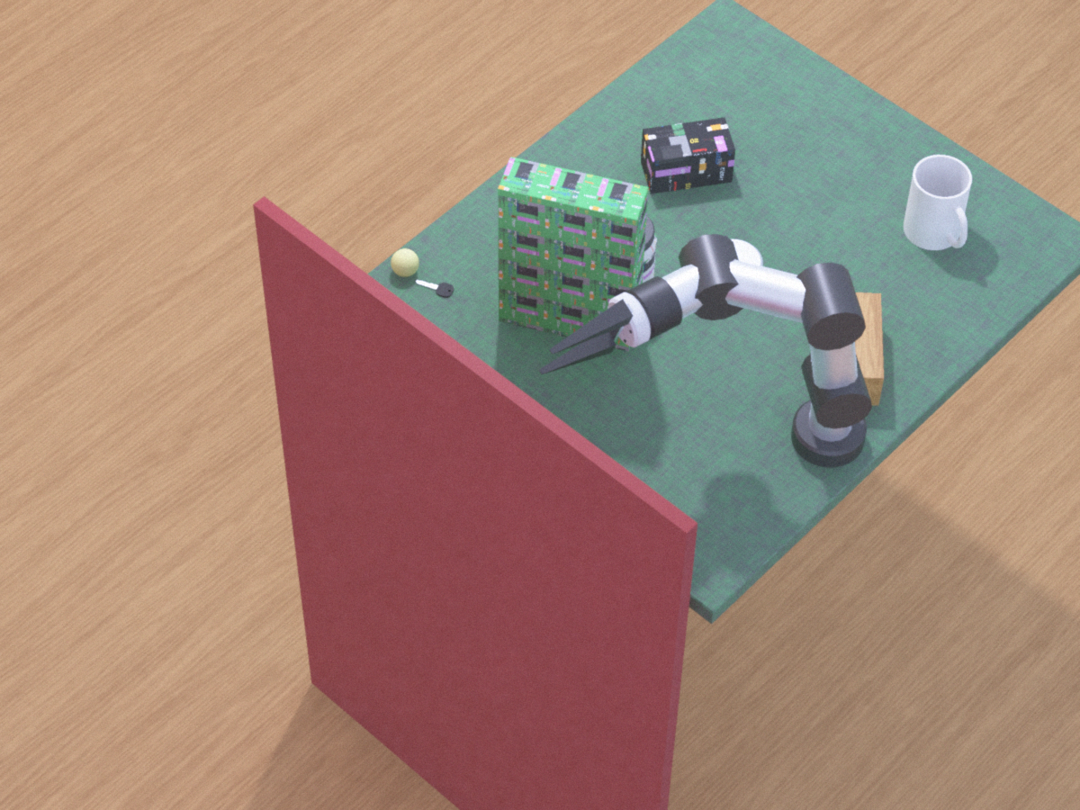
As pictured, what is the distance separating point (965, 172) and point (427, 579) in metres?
0.96

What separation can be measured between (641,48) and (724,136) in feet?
5.08

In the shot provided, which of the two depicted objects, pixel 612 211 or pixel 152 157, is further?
pixel 152 157

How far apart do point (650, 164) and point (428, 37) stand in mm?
1629

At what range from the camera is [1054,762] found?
423.9 cm

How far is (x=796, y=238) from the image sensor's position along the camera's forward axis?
12.105ft

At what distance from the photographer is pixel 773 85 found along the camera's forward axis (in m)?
3.87

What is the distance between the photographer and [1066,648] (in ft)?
14.34

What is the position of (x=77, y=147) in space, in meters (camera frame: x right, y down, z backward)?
(-0.913, -0.509, -5.041)

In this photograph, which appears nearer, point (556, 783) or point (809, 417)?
point (809, 417)

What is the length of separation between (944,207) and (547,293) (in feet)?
1.91

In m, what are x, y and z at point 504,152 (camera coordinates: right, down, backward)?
(-0.070, -0.499, -5.043)

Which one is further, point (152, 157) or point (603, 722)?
point (152, 157)

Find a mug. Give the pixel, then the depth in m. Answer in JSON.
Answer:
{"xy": [938, 203], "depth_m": 3.599}

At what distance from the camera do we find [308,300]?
133.58 inches

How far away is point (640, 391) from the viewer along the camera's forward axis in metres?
3.52

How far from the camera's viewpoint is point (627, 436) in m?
3.48

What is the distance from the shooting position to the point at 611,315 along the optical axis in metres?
3.19
